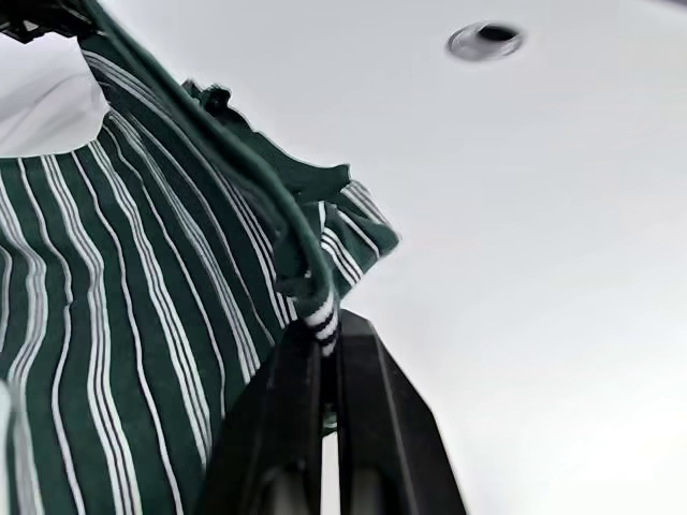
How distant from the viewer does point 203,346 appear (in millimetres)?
160

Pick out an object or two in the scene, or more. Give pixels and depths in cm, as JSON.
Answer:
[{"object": "T-shirt", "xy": [128, 268], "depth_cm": 18.9}]

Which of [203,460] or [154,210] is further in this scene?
[154,210]

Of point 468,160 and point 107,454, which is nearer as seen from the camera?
point 107,454

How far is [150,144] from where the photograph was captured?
0.232 meters

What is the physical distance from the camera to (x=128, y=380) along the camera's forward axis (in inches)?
5.97

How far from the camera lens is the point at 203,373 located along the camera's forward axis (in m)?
0.152

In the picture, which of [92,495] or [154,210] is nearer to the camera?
[92,495]

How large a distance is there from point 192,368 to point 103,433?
1.71 inches

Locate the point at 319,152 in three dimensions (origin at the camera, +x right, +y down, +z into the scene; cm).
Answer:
(-1.7, -9.5, 24.5)

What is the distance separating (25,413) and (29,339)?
0.043 meters

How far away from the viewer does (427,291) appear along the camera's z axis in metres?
0.182

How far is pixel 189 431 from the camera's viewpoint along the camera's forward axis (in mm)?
138

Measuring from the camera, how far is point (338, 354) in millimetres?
71

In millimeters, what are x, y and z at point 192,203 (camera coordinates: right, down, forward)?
(-93, -48, 203)

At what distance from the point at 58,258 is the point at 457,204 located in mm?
249

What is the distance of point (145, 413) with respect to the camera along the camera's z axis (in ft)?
0.470

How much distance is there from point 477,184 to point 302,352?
18.9cm
